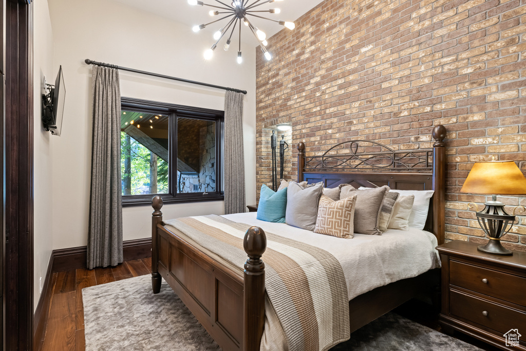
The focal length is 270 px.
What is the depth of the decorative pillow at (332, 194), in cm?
267.2
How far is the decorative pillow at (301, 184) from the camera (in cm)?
312.7
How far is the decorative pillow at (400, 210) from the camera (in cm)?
241.2
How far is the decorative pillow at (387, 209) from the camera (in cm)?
235.2
